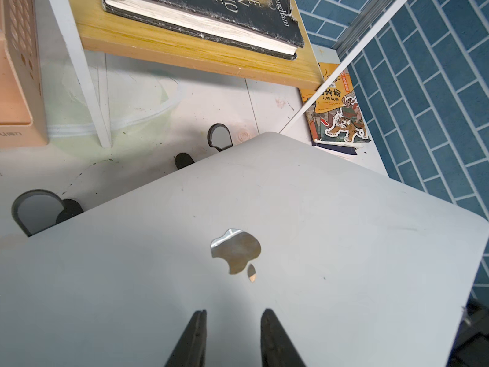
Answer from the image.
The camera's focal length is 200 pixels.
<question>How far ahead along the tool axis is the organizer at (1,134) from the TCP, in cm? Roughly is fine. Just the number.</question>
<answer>17</answer>
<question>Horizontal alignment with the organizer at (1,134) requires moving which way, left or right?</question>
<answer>left</answer>
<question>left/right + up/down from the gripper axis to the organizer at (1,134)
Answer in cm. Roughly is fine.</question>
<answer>26 left, 4 up</answer>
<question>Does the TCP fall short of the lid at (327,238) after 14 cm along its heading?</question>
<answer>No</answer>
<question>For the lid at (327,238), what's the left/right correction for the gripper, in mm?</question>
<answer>72 right</answer>
